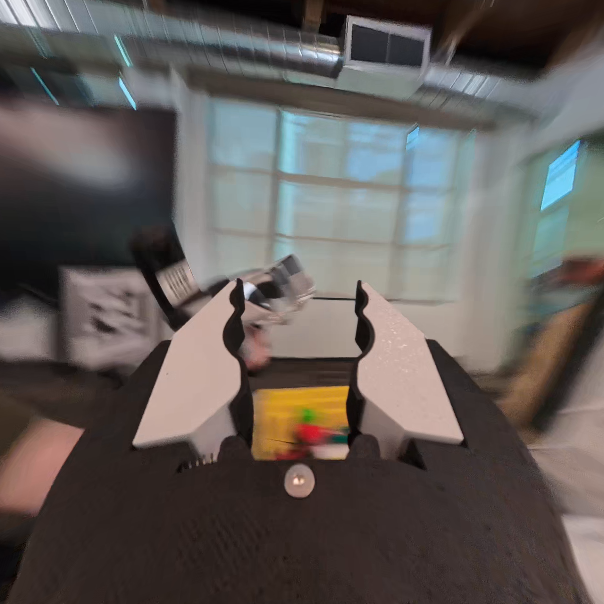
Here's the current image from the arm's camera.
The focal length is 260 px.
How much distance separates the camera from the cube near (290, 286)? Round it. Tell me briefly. That's 0.2 metres.
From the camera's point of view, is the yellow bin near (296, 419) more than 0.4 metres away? yes
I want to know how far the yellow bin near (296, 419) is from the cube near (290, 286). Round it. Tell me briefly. Just about 0.5 metres.
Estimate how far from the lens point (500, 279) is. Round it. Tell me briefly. 3.1 metres or so.
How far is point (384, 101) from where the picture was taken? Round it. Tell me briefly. Depth: 2.8 metres.
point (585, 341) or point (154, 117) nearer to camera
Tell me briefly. Point (585, 341).
